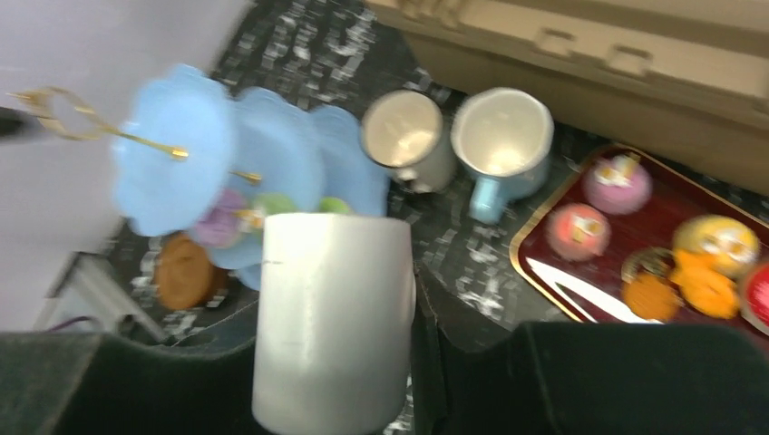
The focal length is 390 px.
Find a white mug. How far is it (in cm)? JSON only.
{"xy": [337, 266], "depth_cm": 8.0}
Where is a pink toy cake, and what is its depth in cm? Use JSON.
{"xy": [578, 224], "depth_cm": 37.6}
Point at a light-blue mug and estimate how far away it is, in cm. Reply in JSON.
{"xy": [503, 120], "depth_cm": 35.0}
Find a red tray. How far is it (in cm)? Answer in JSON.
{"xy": [682, 201], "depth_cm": 37.4}
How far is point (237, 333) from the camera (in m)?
0.078
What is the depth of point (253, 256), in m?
0.425
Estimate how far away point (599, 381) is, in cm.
3.1
